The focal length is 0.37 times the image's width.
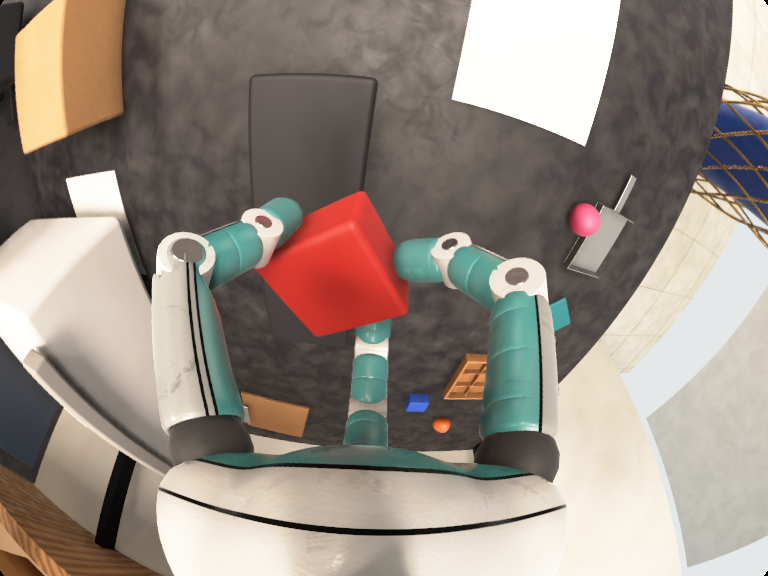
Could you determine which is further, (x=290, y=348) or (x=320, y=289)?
(x=290, y=348)

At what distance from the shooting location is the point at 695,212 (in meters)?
1.049

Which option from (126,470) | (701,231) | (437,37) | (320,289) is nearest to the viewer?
(320,289)

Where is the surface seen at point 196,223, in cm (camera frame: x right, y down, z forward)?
(-29.3, -10.1, 37.5)

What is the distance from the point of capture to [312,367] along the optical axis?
0.610 meters

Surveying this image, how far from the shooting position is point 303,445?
1.004 metres

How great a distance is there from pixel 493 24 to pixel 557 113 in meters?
0.137

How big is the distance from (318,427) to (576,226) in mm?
886

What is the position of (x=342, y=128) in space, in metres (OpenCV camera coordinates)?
(-0.046, -0.179, 0.286)

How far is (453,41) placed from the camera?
229 mm

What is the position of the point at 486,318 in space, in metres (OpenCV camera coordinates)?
(0.190, 0.057, 0.508)

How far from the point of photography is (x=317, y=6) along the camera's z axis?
0.200 meters

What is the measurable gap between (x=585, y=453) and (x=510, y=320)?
164.1 centimetres

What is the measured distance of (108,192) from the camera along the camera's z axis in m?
0.316

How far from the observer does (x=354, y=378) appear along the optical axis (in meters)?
0.135

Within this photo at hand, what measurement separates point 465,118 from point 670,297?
8.609ft

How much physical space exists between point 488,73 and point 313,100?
20.1 centimetres

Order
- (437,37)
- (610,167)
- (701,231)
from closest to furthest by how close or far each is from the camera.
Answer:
(437,37)
(610,167)
(701,231)

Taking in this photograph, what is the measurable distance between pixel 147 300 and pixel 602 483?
1.895 metres

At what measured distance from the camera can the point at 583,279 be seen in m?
0.447

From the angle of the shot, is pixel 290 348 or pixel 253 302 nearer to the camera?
pixel 253 302

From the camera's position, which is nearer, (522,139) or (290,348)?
(522,139)

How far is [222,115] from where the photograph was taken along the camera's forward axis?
27.7cm
